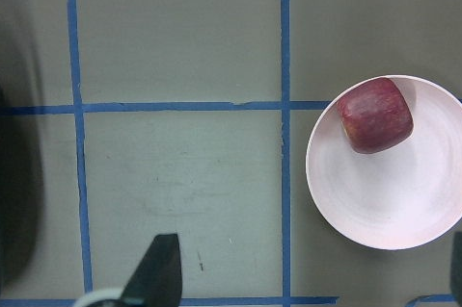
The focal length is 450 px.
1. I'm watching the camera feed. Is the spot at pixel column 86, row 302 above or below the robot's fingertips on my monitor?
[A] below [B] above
[A]
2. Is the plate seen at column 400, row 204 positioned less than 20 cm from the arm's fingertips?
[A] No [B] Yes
[A]
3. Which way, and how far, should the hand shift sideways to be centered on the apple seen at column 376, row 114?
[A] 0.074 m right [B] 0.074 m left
[A]
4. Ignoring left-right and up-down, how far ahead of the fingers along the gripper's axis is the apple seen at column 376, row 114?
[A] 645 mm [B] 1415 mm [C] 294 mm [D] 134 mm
[C]
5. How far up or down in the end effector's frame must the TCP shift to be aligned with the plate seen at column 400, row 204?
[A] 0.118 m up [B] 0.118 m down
[B]
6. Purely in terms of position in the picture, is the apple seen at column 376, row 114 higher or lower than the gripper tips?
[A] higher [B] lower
[A]
